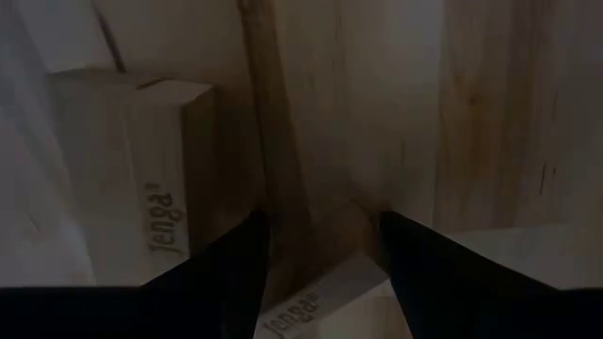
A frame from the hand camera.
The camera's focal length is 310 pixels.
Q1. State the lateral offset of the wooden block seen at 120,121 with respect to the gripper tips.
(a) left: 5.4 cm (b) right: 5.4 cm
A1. a

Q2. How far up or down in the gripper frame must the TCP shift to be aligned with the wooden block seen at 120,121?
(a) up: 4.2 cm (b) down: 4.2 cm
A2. a

